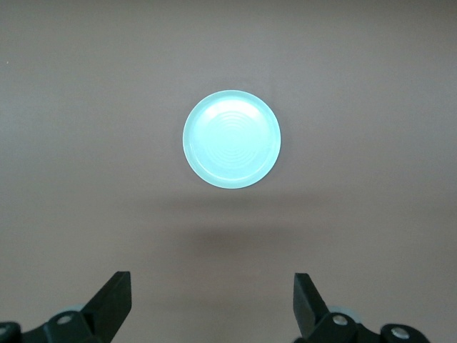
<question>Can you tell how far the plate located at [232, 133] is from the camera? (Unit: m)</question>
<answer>Approximately 0.534 m.</answer>
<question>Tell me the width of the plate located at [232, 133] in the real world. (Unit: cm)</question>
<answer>Roughly 18.5 cm.</answer>
